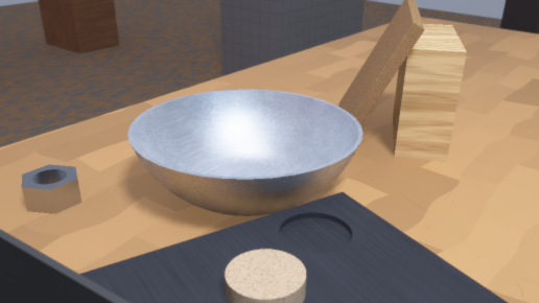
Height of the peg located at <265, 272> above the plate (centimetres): 1.2
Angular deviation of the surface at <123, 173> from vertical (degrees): 90
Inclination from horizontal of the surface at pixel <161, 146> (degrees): 54
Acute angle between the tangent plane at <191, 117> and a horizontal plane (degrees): 61
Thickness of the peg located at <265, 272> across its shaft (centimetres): 4.0
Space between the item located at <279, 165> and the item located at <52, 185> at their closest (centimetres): 5.1
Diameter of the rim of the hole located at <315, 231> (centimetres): 4.3
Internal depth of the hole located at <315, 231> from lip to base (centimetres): 0.4
